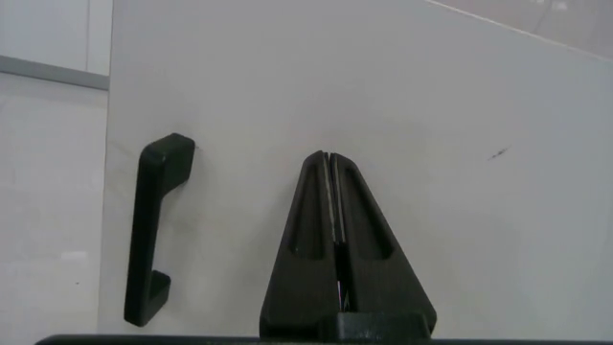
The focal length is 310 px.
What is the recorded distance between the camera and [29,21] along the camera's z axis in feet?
4.30

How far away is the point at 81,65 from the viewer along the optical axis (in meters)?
1.46

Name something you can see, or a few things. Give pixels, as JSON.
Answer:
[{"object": "handle", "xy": [152, 230]}]

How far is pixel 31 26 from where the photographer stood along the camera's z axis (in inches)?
52.01

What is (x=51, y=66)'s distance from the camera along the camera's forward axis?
142.2cm

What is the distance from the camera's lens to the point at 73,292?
0.75 m

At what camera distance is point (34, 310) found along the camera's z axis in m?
0.69

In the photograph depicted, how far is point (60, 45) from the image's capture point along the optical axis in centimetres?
139.2
